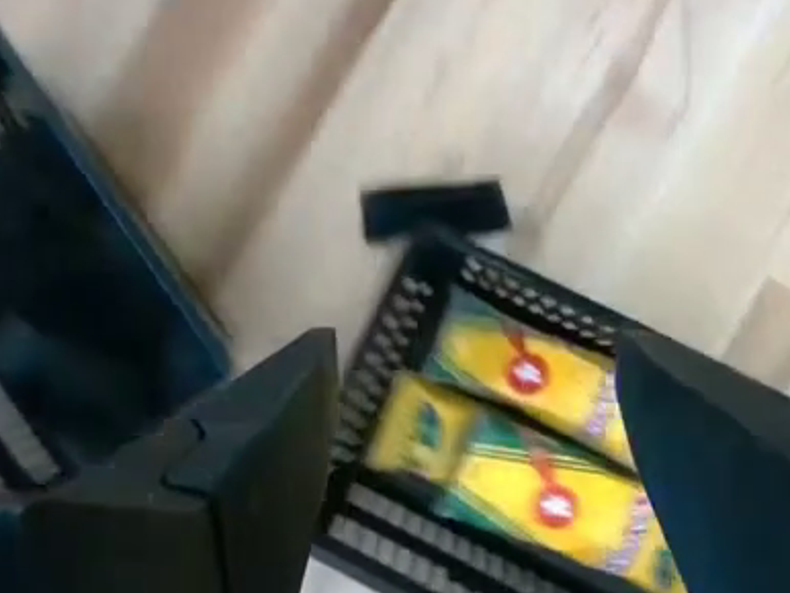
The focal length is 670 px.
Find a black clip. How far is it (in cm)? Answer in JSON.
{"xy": [434, 205], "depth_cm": 24.9}
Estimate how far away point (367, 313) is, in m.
0.264
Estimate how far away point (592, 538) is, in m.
0.221
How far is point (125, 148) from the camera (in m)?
0.272
